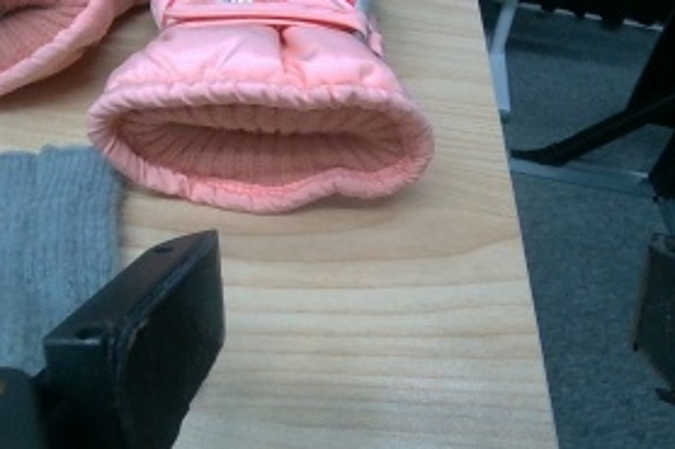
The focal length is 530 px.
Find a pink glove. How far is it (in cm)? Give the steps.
Pixel: (256, 117)
Edge pixels: (110, 80), (396, 80)
Size in the image = 396 - 110 = 286 px
Actual size ≈ 8.2 cm
Distance = focal length * actual size / size in the image = 530 * 8.2 / 286 = 15.2 cm
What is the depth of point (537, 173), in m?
1.264
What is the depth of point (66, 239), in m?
0.144
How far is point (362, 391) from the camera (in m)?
0.134
